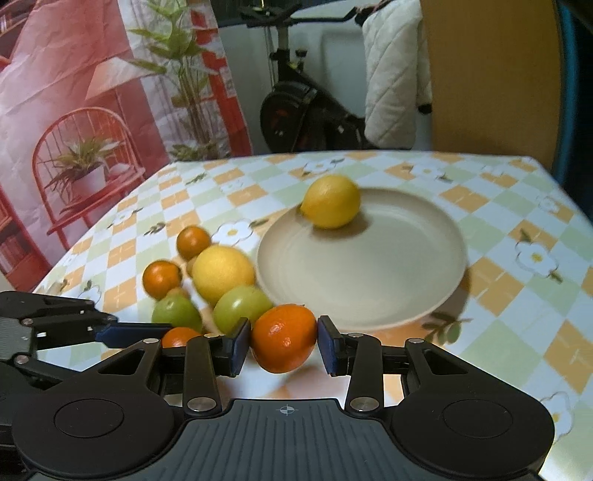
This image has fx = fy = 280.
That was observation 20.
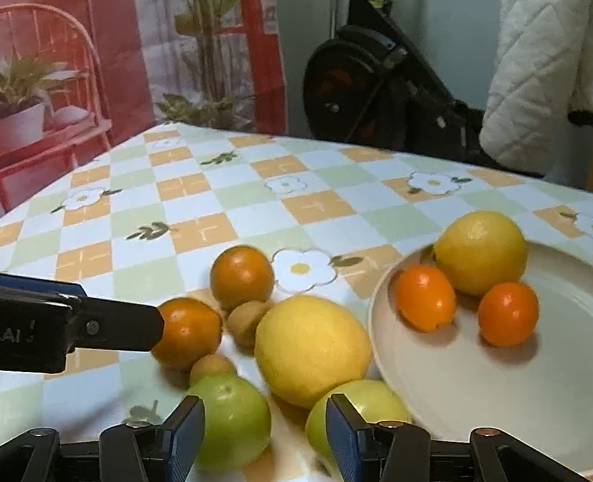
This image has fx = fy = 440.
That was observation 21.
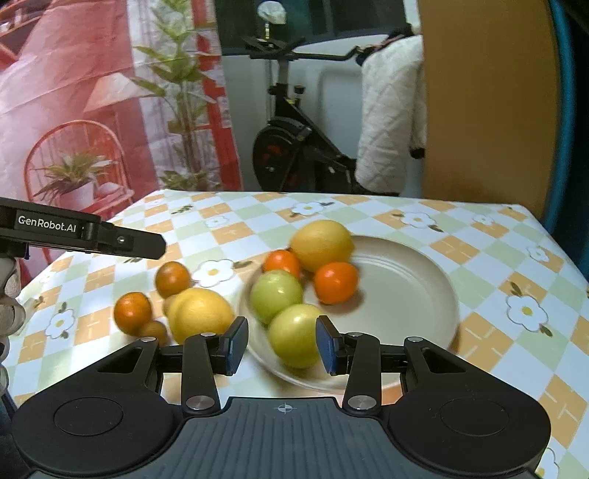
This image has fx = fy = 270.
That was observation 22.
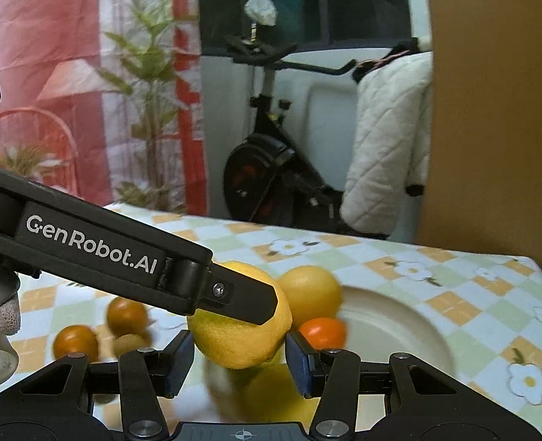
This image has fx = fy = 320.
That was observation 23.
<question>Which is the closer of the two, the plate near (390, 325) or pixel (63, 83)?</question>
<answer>I'd say the plate near (390, 325).</answer>
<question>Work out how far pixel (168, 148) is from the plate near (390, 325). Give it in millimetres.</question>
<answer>They're about 1029 mm apart.</answer>
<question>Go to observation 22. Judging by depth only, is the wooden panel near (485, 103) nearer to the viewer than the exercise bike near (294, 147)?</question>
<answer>Yes</answer>
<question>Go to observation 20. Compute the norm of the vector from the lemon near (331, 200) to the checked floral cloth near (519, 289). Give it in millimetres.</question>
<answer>Roughly 205 mm.</answer>
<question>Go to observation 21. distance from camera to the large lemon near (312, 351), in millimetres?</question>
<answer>I'd estimate 200 mm.</answer>
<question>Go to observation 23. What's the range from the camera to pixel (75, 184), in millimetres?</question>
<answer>About 893 mm from the camera.</answer>
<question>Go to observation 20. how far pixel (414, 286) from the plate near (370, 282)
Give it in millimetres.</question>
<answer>They're about 38 mm apart.</answer>
